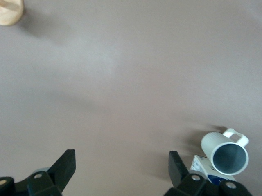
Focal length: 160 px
<question>Give the lateral move that would center the gripper on the cup at (225, 153). Measure in inches. Answer in JSON. Positive means right.</question>
<answer>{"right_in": 10.7}</answer>
<question>Give the along-axis distance from the fingertip plane to the cup at (225, 153). Measure in inches. Answer in JSON.</question>
<answer>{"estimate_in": 10.7}</answer>
